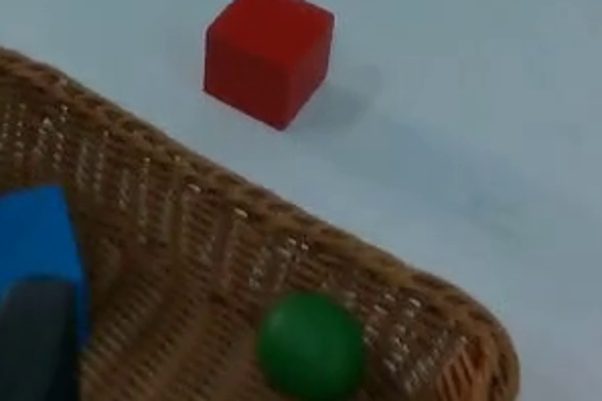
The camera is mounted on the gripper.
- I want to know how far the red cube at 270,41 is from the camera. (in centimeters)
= 61.6
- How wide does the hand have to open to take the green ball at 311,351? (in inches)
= 1.8
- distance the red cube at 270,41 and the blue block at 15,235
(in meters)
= 0.178
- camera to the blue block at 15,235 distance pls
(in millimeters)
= 507
